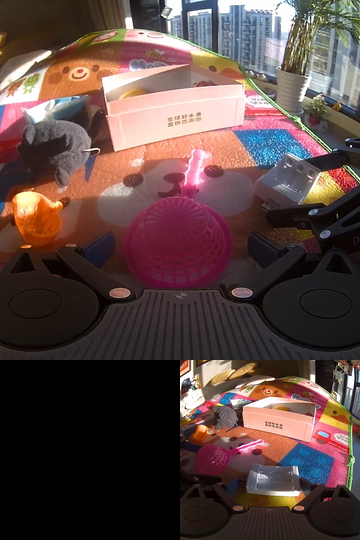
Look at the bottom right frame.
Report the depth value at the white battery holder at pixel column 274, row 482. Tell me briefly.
Roughly 13.1 centimetres from the viewpoint.
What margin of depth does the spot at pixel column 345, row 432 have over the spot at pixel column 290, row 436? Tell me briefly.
Roughly 4.1 centimetres.
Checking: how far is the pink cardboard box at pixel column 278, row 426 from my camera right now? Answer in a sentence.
The depth is 25.7 centimetres.
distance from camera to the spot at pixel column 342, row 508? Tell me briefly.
About 4.4 centimetres.
